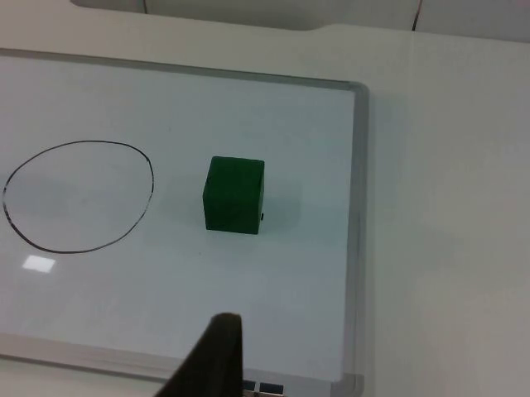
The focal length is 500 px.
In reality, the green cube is 2.0 inches wide.
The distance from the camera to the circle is 19.6 inches.
